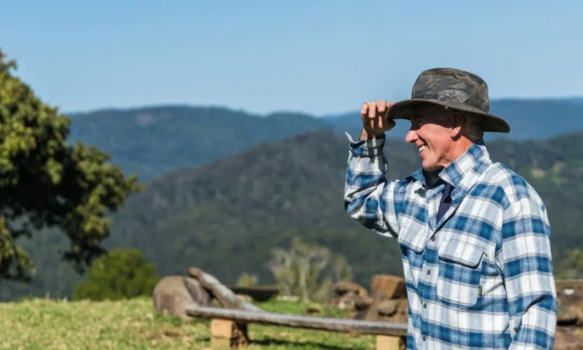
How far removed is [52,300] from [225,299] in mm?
3041

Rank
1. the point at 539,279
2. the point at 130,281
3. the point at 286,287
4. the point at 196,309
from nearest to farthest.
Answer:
the point at 539,279
the point at 196,309
the point at 130,281
the point at 286,287

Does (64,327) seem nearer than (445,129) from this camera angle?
No

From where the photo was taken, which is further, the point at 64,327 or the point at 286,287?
the point at 286,287

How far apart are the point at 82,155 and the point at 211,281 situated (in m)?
19.6

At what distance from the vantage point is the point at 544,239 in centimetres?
371

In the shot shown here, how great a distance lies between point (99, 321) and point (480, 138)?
9116 millimetres

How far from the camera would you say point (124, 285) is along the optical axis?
27.3 meters

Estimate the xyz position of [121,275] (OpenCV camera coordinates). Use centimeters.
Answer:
(-555, 329, 2780)

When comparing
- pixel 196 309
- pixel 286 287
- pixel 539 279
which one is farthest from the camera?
pixel 286 287

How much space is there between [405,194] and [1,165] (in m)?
23.9

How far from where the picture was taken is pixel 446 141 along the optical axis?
161 inches

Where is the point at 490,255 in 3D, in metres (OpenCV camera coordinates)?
(0.89, 0.36, 3.80)

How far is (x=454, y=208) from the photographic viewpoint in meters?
3.98

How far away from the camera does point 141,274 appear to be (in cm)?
2725

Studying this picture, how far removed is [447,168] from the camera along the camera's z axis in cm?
407

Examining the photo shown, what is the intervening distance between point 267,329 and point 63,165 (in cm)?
2033

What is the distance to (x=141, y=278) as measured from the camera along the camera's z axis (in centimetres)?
2698

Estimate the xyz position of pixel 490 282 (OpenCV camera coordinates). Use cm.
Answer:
(89, 48, 381)

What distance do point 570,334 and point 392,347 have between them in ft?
6.97

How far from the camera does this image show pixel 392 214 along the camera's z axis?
4.52 meters

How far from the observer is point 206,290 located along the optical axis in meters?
13.8

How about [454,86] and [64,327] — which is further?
[64,327]
